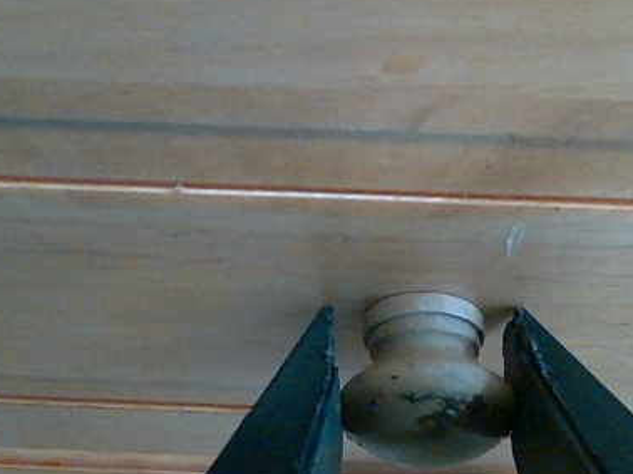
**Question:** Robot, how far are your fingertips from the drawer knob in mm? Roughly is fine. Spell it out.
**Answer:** sixteen millimetres

